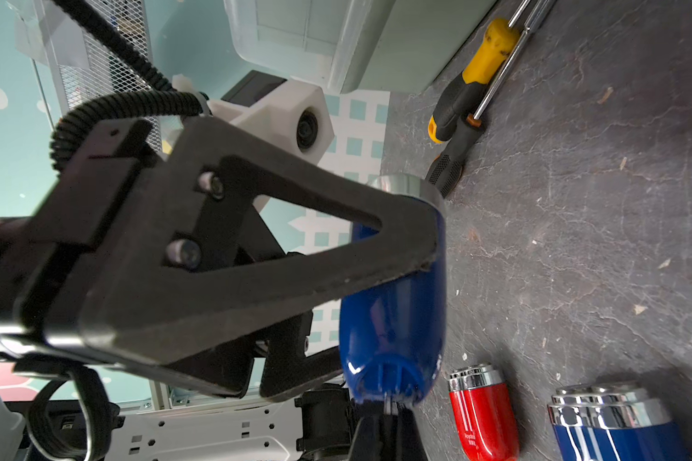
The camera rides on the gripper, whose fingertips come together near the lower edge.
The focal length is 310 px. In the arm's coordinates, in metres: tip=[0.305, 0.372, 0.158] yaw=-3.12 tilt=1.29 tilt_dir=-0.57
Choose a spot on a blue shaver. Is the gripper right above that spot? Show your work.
Blue shaver: at (624, 454)
Spot straight below the gripper: (653, 401)
Gap right in the picture: about -0.007 m
Gap up in the picture: about -0.023 m
Picture right, in the arm's axes = (cos(yaw), sin(yaw)) = (cos(-3.12), sin(-3.12)) = (-1.000, -0.022)
Picture up, in the arm's axes = (-sin(yaw), cos(yaw)) = (0.022, -1.000)
Move = gap right * picture right + gap up * picture up = -0.007 * (-1.000, -0.022) + (-0.023) * (0.022, -1.000) = (0.006, 0.023) m
New position = tip + move = (0.305, 0.372) + (0.006, 0.023) = (0.311, 0.395) m
Length of the move = sqrt(0.006^2 + 0.023^2) = 0.024 m
Lined up (within 0.02 m)? 0.024 >= 0.02, so no
